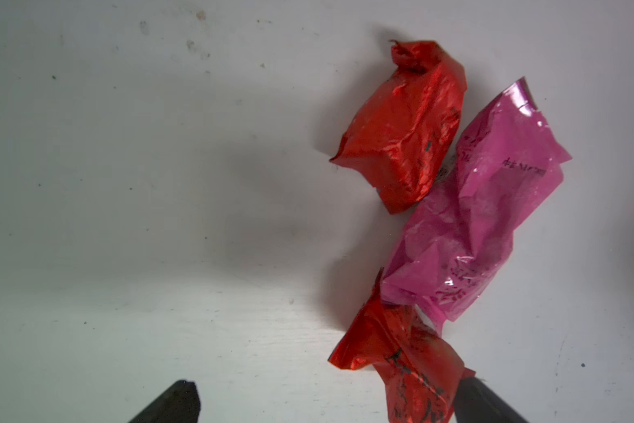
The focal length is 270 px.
How far left or right of the fingertips is the red packet at (421,369) in centimeters?
Answer:
4.3 to the right
In the end effector's frame, what's the up/down move from the current aim to the red bag at (399,135) in centimeters?
Answer:
7.0 up
After going 4 centimeters forward, am I still short of the pink tea bag at (453,247)? Return a boolean.
Answer:
true
For alignment with the pink tea bag at (453,247), what lateral step should the arm take in centimeters?
Answer:
6.1 to the right
Please say if the red bag at (399,135) is on the left or right of the tool.
Answer:
right
Tell me the along-axis distance from the gripper's tips to the red bag at (399,135). [centimeters] Number only.
Answer:
7.4
fingertips to the red packet at (421,369), forward component along the approach axis only in centimeters? Number only.
Answer:
2.8
